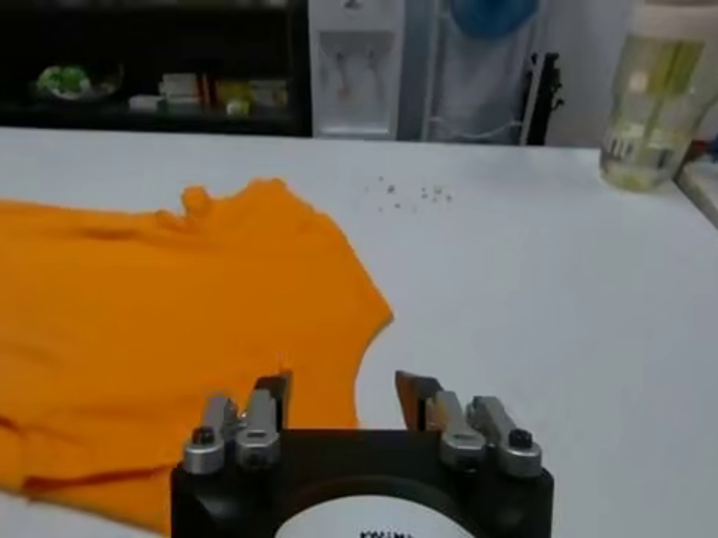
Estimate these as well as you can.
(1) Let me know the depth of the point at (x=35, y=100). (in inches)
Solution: 74
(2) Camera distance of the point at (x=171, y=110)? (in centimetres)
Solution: 183
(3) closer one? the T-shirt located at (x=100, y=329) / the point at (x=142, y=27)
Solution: T-shirt located at (x=100, y=329)
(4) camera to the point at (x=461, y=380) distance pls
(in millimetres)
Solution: 344
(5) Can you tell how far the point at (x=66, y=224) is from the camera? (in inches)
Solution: 20
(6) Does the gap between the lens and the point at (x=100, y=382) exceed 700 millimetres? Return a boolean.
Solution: false
